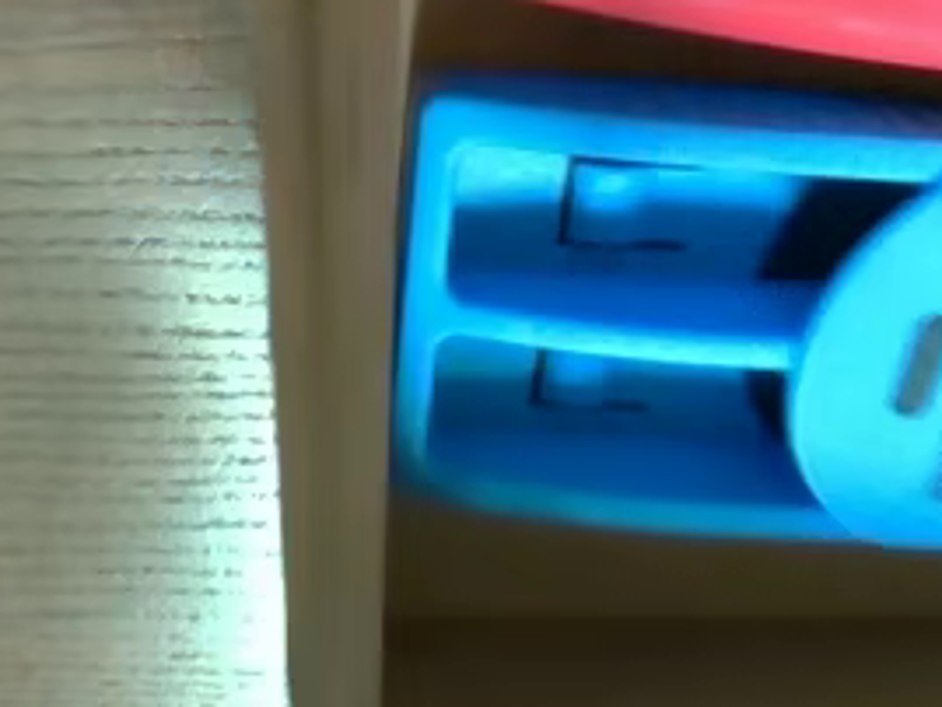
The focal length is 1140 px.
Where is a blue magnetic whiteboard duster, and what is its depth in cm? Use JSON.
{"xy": [800, 316], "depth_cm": 13.2}
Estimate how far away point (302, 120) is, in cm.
14.3
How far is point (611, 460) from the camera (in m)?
0.146
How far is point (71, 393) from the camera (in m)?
0.164
